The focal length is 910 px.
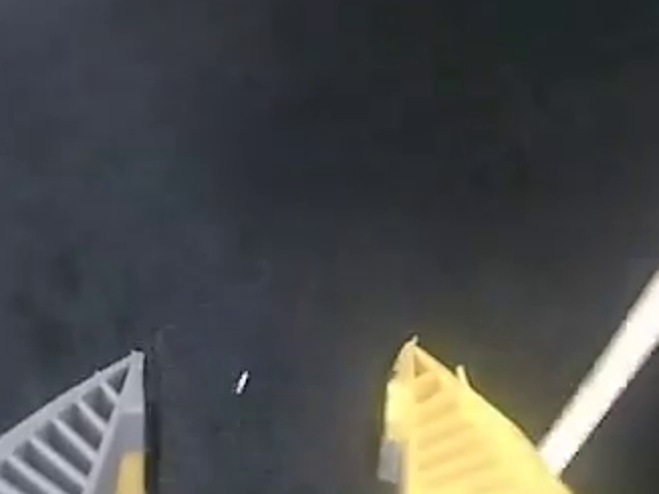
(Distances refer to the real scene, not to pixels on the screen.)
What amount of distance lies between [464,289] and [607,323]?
0.026 meters

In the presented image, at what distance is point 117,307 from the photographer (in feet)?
0.590

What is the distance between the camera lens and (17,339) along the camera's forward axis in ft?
0.599

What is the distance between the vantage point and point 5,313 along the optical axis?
183 millimetres

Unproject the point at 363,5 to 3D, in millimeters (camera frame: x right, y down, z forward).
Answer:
(6, -46, 174)

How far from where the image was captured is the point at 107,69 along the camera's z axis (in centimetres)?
17.8

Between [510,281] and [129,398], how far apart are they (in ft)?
0.271

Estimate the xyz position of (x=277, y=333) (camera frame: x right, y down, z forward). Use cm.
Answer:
(-1.0, 1.7, 17.7)

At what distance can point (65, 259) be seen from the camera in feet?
0.593

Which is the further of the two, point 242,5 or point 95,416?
point 242,5

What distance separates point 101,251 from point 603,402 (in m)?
0.099

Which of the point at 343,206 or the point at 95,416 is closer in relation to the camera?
the point at 95,416

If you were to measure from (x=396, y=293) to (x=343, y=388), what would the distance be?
21mm

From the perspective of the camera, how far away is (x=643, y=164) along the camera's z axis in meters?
0.170

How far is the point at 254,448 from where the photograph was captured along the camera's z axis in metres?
0.178

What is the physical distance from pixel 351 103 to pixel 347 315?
0.040 m

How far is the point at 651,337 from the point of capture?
0.170 metres

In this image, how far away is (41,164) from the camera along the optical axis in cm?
18.1

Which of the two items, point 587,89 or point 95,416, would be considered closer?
point 95,416

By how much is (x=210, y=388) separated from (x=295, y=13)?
74mm

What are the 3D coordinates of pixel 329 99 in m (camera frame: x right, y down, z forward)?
(0.000, -0.028, 0.175)
